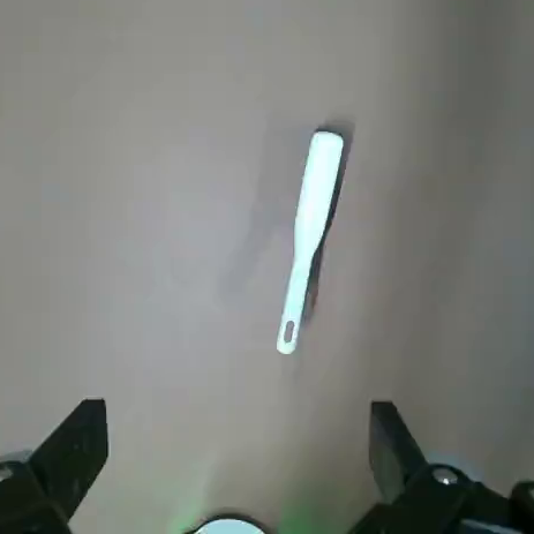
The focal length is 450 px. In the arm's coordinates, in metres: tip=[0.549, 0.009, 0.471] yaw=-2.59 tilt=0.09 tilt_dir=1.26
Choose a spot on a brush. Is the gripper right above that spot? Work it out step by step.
Brush: at (309, 239)
Going straight down, the gripper lands at: (288, 237)
Gap right in the image ≈ 0.029 m
Gap up in the image ≈ 0.005 m
Image right, in the arm's axes = (cos(yaw), sin(yaw)) = (cos(-2.59), sin(-2.59)) = (-0.852, -0.524)
Image up, in the arm's axes = (-sin(yaw), cos(yaw)) = (0.524, -0.852)
Move = gap right · image right + gap up · image up = 0.029 · (-0.852, -0.524) + 0.005 · (0.524, -0.852) = (-0.022, -0.019) m
New position = tip + move = (0.549, 0.009) + (-0.022, -0.019) = (0.527, -0.010) m
Length of the move = √((-0.022)² + (-0.019)²) = 0.029 m
Lined up (within 0.02 m)? 0.029 ≥ 0.02, so no
